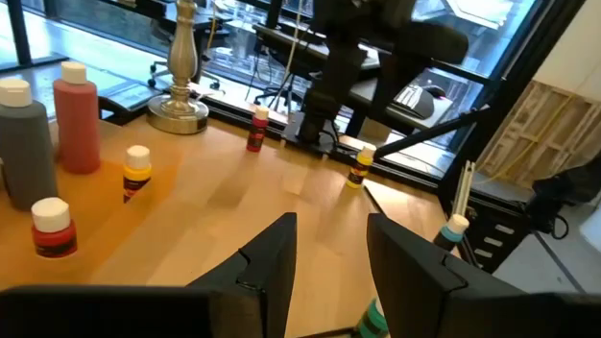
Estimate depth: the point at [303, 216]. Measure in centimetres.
I'd estimate 55.0 cm.
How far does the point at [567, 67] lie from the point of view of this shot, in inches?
Approximately 108.2 in.
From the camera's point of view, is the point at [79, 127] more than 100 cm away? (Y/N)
N
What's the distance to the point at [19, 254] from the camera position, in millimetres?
285 mm from the camera.
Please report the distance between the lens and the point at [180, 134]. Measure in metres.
Roughly 0.659 m.
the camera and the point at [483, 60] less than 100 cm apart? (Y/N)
N
